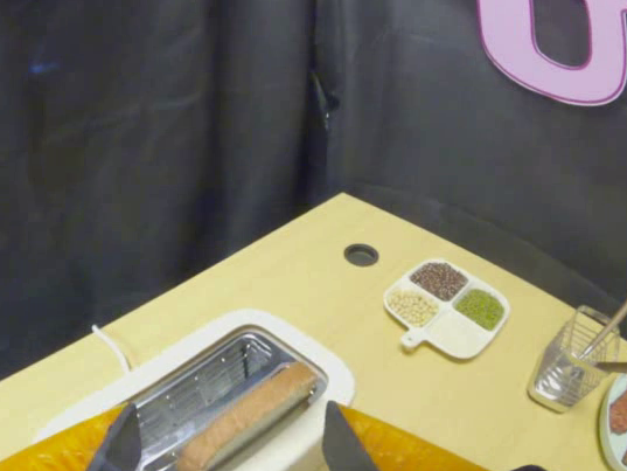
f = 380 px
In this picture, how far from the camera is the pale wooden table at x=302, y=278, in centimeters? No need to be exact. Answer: I'd say 56 centimeters.
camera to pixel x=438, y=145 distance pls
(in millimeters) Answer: 751 millimeters from the camera.
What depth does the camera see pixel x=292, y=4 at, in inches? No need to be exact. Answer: It's 26 inches away.
